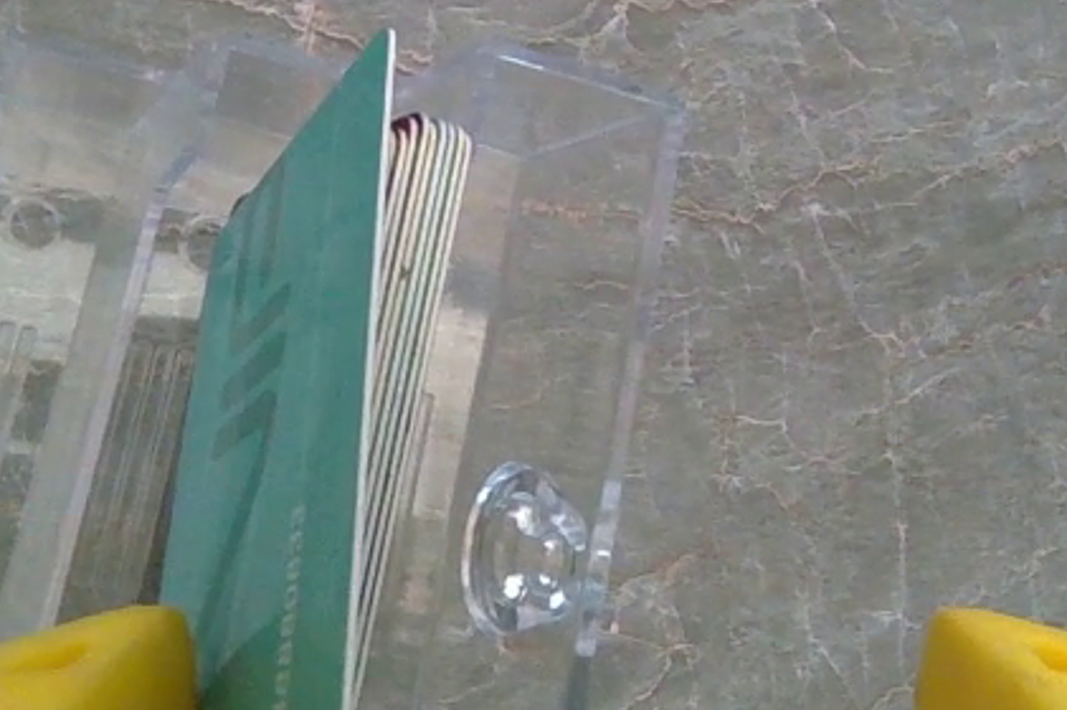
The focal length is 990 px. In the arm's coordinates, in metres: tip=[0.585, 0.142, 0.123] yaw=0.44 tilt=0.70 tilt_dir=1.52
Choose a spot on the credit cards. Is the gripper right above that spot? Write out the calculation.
Credit cards: at (307, 521)
Where the gripper would land: (365, 545)
Gap right in the image ≈ -0.024 m
Gap up in the image ≈ 0.013 m
Image right, in the arm's axes = (cos(yaw), sin(yaw)) = (cos(0.44), sin(0.44)) = (0.905, 0.426)
Image up, in the arm's axes = (-sin(yaw), cos(yaw)) = (-0.426, 0.905)
Move = gap right × image right + gap up × image up = -0.024 × (0.905, 0.426) + 0.013 × (-0.426, 0.905) = (-0.027, 0.002) m
New position = tip + move = (0.585, 0.142) + (-0.027, 0.002) = (0.558, 0.144) m
Distance to move = √((-0.027)² + 0.002²) = 0.027 m
Lined up (within 0.02 m)? 0.027 ≥ 0.02, so no
